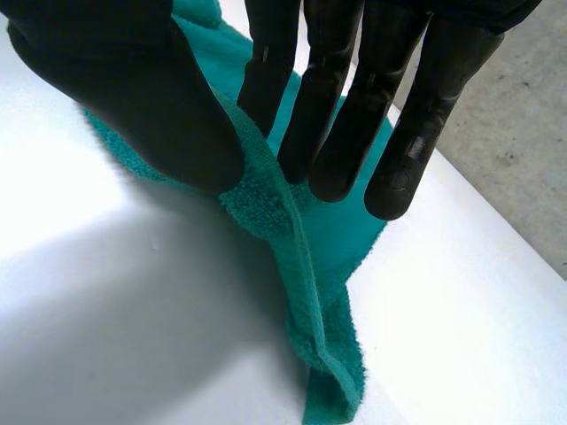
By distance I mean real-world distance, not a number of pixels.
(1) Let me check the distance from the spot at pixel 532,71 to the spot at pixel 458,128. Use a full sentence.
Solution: Going straight from the spot at pixel 532,71 to the spot at pixel 458,128 covers 0.135 meters.
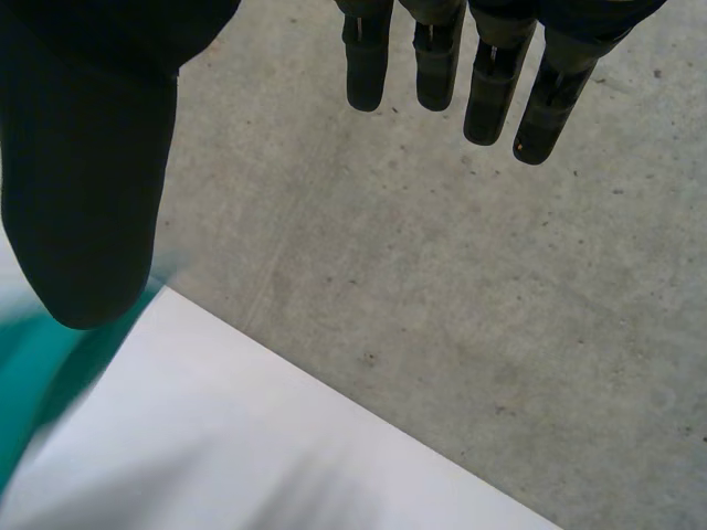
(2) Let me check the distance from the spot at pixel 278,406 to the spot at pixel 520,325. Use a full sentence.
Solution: Going straight from the spot at pixel 278,406 to the spot at pixel 520,325 covers 0.352 meters.
